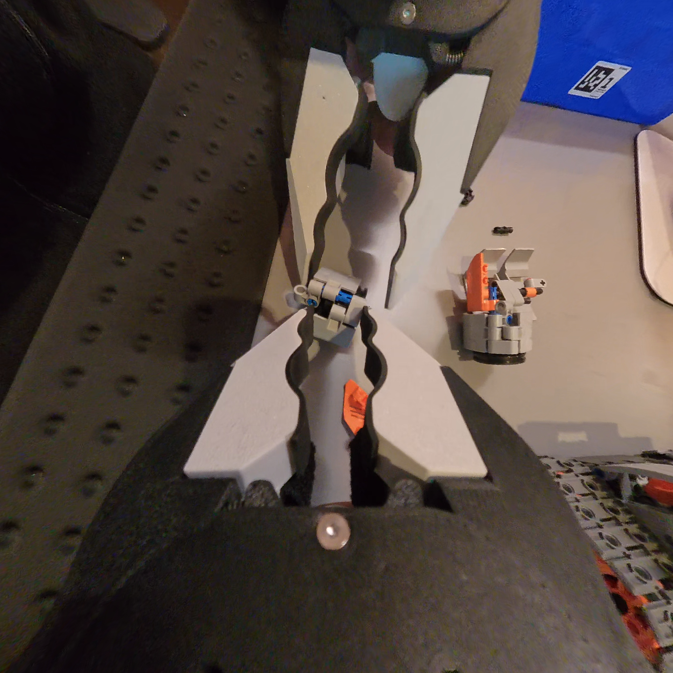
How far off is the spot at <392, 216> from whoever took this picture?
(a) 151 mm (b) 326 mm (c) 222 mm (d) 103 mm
c
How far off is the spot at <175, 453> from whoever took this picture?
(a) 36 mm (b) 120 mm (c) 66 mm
c
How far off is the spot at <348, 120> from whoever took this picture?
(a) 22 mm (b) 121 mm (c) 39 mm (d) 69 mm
b
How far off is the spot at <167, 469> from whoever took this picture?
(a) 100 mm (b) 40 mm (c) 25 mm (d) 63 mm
d
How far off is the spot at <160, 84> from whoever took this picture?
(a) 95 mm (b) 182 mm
b
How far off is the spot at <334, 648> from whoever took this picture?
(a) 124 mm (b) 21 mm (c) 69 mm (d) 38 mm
d
